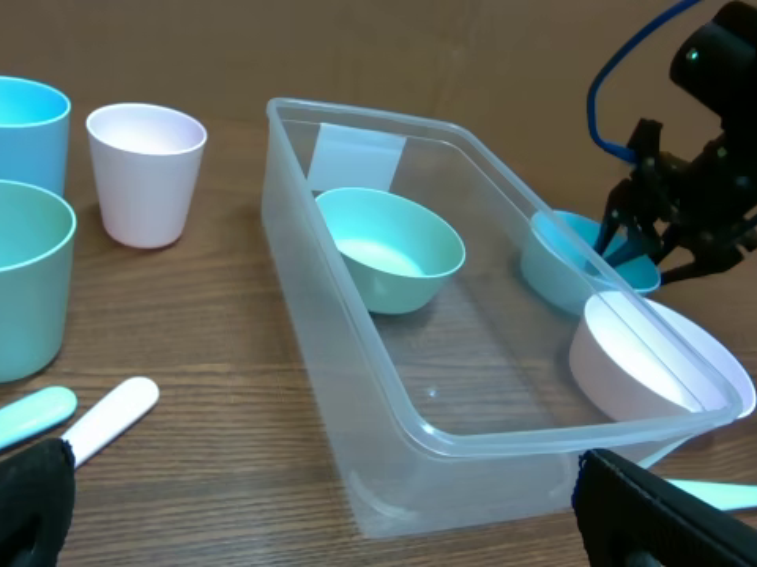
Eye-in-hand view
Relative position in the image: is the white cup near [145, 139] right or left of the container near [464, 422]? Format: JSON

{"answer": "left"}

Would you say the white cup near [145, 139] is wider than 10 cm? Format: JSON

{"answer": false}

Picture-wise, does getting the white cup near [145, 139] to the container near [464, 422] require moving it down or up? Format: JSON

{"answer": "down"}

